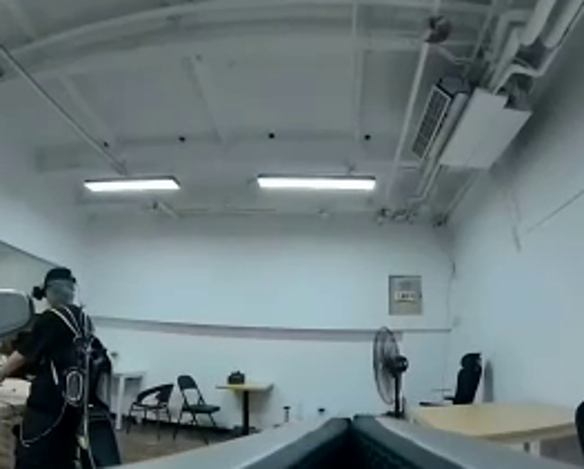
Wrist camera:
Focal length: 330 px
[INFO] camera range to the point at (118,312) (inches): 195
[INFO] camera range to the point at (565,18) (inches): 49
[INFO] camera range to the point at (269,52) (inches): 108
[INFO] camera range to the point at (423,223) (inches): 191
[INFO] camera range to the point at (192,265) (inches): 198
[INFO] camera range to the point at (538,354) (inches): 86
